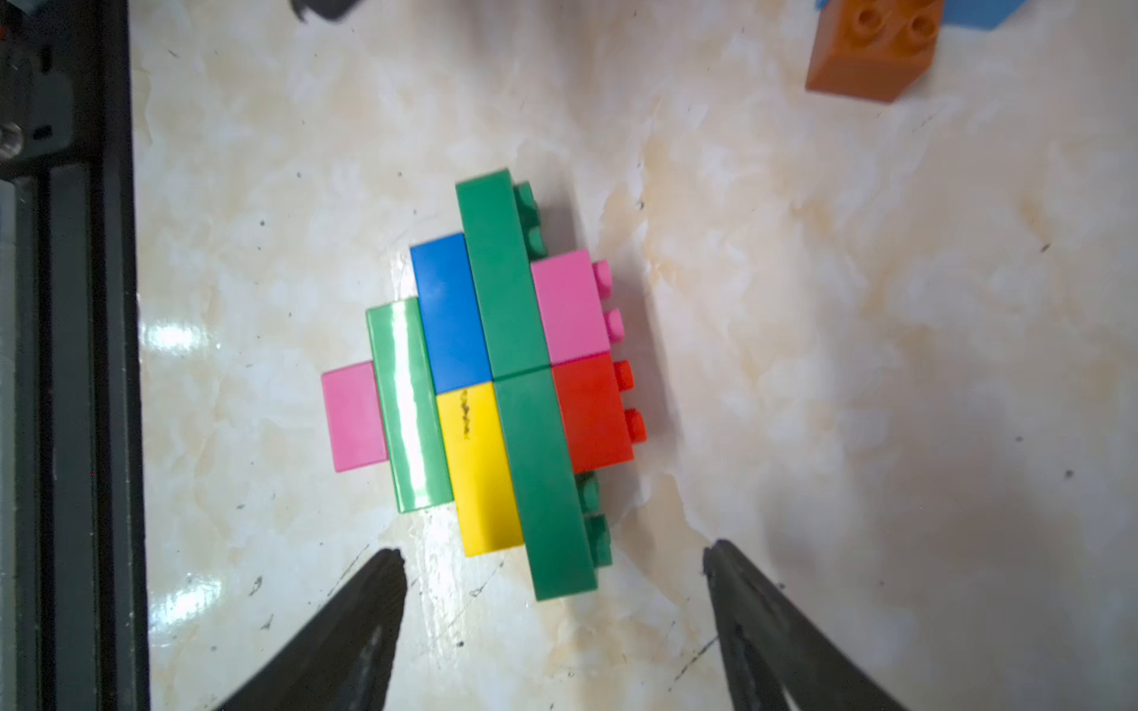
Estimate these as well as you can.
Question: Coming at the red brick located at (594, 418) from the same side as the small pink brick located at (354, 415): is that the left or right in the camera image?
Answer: left

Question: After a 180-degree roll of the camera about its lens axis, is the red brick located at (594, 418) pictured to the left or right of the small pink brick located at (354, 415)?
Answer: left

